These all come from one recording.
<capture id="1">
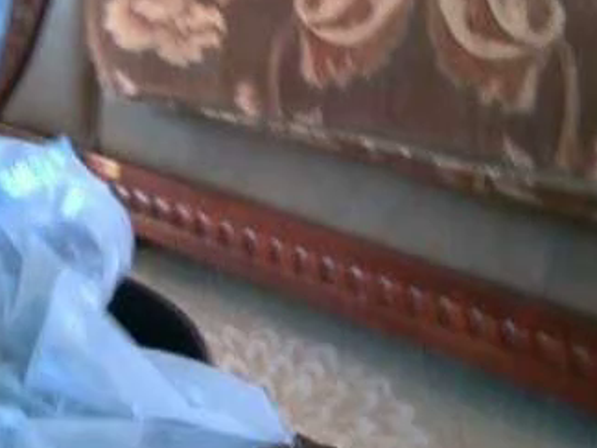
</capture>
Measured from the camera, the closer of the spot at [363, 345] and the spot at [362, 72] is the spot at [362, 72].
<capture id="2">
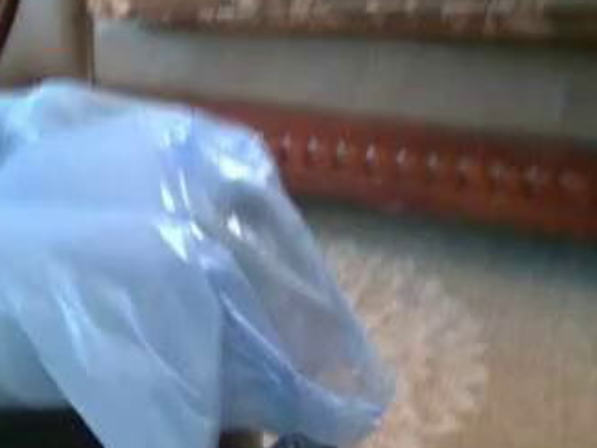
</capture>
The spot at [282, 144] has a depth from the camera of 841 millimeters.
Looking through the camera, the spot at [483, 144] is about 749 millimeters away.
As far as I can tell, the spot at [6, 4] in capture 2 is 946 millimeters from the camera.
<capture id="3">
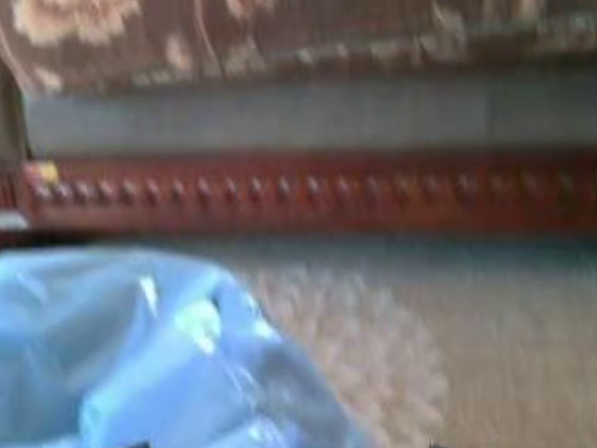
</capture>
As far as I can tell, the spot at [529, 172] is 771 millimeters from the camera.
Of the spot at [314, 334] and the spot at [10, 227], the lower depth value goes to the spot at [314, 334].
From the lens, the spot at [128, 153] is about 876 millimeters away.
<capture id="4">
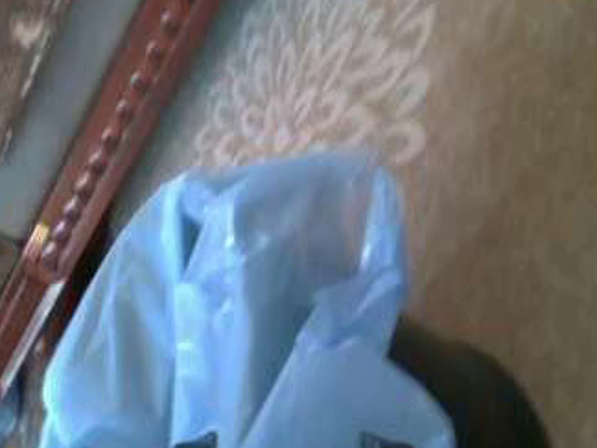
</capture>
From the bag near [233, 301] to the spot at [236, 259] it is 15 millimeters.
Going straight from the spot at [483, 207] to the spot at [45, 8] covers 496 millimeters.
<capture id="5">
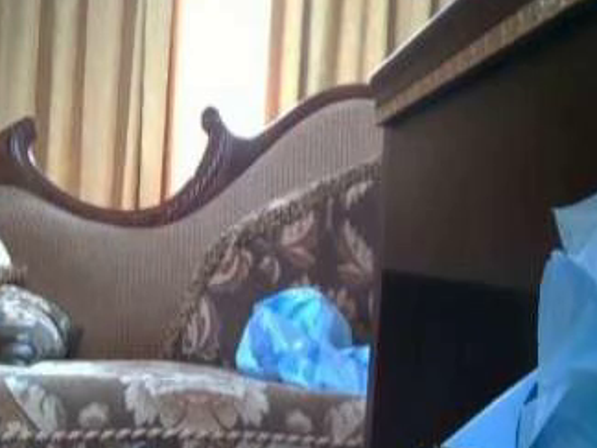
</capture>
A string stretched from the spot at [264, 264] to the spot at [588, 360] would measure 1318 millimeters.
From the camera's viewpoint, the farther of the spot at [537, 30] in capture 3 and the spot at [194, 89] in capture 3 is the spot at [194, 89] in capture 3.
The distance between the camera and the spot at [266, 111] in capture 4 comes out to 781 millimeters.
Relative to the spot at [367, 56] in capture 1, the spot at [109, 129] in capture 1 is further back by 252 millimeters.
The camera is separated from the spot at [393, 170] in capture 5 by 641 millimeters.
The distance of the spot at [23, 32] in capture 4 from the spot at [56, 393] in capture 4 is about 422 millimeters.
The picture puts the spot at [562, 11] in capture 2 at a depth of 621 millimeters.
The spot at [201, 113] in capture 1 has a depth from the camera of 788 millimeters.
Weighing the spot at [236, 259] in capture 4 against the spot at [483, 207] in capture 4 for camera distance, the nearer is the spot at [236, 259] in capture 4.
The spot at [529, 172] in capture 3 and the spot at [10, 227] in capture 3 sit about 769 millimeters from each other.
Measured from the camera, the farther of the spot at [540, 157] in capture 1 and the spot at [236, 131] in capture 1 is the spot at [236, 131] in capture 1.
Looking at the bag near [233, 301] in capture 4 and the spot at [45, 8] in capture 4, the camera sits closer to the bag near [233, 301] in capture 4.
